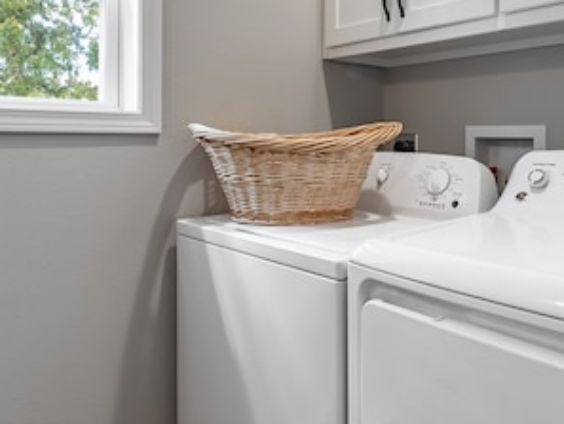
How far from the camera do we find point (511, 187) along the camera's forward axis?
1359 millimetres

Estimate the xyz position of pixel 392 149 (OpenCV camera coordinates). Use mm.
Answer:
(436, -251, 2069)

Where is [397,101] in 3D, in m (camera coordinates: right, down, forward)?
(0.47, -0.45, 2.10)

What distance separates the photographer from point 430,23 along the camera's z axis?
1.54m

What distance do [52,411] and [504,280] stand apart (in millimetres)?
1275

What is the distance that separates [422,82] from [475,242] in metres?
1.14

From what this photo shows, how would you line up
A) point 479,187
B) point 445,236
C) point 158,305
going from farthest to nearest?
point 158,305 > point 479,187 > point 445,236

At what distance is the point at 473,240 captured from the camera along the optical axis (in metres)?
1.01

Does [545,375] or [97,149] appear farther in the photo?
[97,149]

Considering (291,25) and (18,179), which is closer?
(18,179)

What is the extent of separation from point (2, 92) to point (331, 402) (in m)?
1.14

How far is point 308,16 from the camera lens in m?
1.90

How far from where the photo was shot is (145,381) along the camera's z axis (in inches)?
67.7

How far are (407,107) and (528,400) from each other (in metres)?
1.46

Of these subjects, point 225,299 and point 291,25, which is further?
point 291,25

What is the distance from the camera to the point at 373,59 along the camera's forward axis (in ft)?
6.55

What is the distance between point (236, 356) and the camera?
1433 millimetres

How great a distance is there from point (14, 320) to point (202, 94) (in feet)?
2.57

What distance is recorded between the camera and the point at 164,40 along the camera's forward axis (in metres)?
1.61

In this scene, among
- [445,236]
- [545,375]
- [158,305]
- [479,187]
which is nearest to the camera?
[545,375]

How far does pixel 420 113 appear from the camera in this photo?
2000mm

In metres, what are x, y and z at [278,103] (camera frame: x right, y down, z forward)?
(0.00, -0.38, 1.87)

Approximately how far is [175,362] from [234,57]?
955 millimetres
